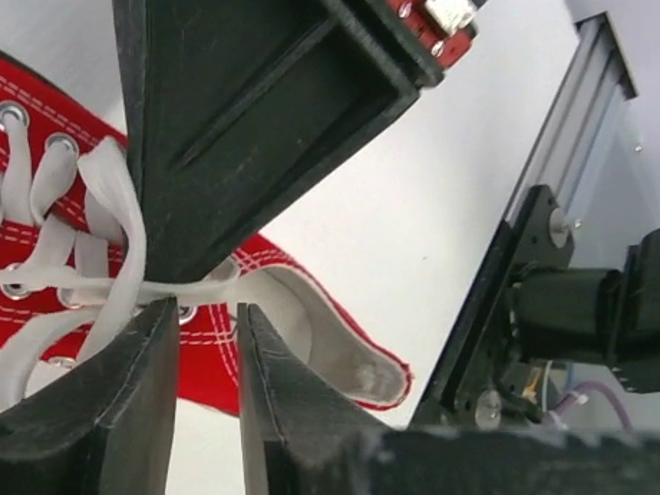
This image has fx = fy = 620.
- point column 238, row 55 depth from viewpoint: 134 millimeters
- measured depth of point column 243, row 7: 131 millimeters
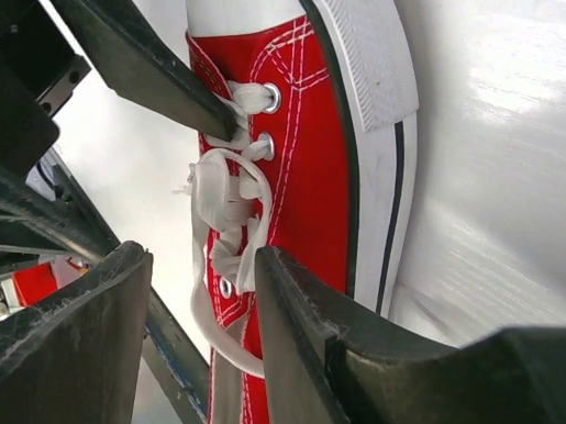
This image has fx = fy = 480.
- point column 85, row 397 depth from viewpoint: 73 millimeters
- measured depth of point column 378, row 283: 188 millimeters
